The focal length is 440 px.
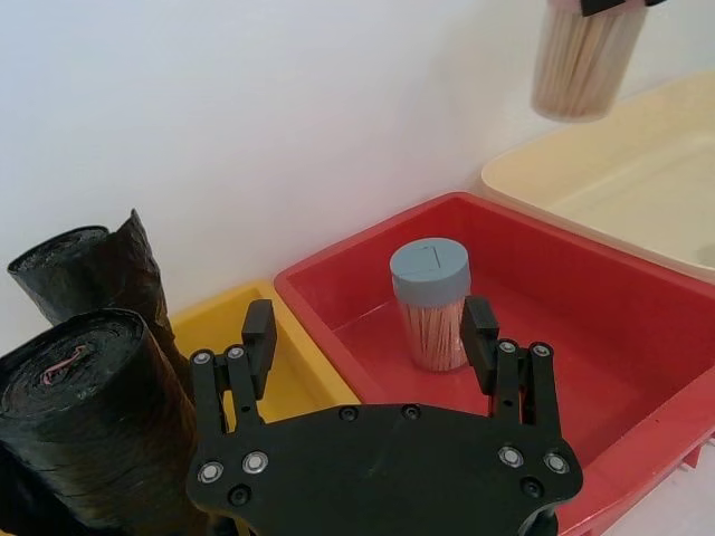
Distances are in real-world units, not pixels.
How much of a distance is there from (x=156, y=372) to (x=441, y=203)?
1.005 feet

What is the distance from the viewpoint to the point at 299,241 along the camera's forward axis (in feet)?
1.188

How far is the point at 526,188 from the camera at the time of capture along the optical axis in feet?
1.470

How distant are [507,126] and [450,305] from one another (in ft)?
0.741

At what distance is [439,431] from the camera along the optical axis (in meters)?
0.112

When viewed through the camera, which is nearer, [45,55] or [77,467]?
[77,467]

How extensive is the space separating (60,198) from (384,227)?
9.27 inches

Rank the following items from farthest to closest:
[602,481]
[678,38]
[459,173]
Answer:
[678,38] → [459,173] → [602,481]

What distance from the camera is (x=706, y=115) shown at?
513 mm

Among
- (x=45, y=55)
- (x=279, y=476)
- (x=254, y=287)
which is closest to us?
(x=279, y=476)

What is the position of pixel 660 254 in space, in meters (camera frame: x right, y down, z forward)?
(0.183, -0.009, 0.262)

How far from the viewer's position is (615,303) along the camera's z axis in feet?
0.953

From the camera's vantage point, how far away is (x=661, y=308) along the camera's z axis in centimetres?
26.2

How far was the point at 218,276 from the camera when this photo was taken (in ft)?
1.121

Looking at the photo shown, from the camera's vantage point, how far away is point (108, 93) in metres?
0.264

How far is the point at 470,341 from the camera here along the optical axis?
164 millimetres

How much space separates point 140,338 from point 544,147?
42.9 centimetres

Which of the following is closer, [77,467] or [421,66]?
[77,467]

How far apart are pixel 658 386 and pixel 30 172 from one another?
410 mm

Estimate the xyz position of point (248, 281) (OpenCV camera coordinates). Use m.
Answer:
(-0.087, 0.010, 0.354)

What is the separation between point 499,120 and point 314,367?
304mm

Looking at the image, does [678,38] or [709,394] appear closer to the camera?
[709,394]

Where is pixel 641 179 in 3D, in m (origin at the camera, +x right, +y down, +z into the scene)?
(0.324, -0.103, 0.494)
